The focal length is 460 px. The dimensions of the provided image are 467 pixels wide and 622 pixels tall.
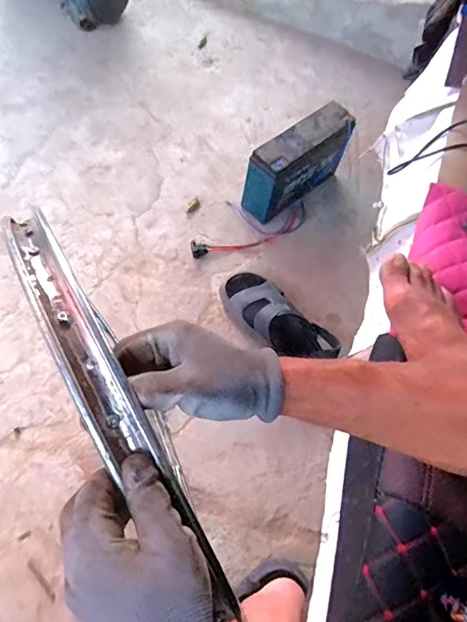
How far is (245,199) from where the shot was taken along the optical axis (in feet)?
3.345

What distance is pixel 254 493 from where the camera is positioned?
2.499ft

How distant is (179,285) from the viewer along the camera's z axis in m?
0.938

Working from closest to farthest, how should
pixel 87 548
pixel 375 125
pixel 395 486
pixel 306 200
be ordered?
pixel 87 548, pixel 395 486, pixel 306 200, pixel 375 125

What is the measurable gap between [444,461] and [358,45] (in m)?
1.398

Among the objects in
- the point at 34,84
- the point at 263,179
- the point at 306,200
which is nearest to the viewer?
the point at 263,179

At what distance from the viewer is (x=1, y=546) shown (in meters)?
0.706

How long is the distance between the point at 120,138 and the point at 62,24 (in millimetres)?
493

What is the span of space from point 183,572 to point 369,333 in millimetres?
542

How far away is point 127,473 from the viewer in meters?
0.306

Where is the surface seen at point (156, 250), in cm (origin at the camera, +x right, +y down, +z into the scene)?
(-16.4, -13.1, 97.6)

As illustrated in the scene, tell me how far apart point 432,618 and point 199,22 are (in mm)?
1500

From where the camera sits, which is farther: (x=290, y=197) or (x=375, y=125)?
(x=375, y=125)

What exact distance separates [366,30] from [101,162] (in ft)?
2.875

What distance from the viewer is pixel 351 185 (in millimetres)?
1109

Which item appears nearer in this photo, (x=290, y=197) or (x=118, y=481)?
(x=118, y=481)

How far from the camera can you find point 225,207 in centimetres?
103.1

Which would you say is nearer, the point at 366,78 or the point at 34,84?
the point at 34,84

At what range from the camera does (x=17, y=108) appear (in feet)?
3.734

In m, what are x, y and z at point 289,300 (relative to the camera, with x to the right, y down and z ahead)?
(0.112, -0.021, 0.911)

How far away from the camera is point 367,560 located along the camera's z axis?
17.84 inches

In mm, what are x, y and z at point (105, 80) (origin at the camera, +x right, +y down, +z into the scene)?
(-341, -615, 1208)

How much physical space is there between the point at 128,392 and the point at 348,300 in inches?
27.46
